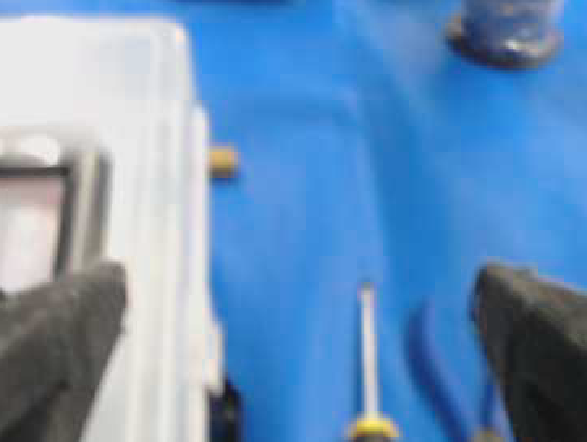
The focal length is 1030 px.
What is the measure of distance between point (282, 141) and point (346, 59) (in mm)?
81

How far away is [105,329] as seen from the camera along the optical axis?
0.157m

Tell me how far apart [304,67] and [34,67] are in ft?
0.727

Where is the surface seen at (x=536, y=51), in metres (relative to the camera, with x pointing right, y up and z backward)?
(0.152, 0.106, -0.647)

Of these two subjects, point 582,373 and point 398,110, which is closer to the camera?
point 582,373

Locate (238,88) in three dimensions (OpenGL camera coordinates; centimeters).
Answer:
(-3.4, 8.1, -63.1)

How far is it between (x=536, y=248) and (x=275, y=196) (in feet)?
0.476

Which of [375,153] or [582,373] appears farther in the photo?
[375,153]

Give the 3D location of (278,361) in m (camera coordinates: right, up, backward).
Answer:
(-0.007, -0.070, -0.512)

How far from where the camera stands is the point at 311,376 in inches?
19.94

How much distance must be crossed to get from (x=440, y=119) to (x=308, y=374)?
0.631ft

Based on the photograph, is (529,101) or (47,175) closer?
(47,175)

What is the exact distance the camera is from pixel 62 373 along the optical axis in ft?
0.453

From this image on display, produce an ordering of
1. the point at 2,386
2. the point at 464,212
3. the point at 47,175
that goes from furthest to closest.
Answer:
the point at 464,212 > the point at 47,175 > the point at 2,386

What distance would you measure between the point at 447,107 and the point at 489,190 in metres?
0.068

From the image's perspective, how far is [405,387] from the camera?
50.6 cm

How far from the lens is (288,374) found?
50.7cm

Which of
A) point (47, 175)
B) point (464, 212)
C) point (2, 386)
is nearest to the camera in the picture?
point (2, 386)

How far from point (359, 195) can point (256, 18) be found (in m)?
0.159

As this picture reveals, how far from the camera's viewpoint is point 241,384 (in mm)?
504

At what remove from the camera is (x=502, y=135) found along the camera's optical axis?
0.610 m

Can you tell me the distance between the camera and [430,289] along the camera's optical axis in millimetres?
538

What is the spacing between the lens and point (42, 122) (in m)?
0.440
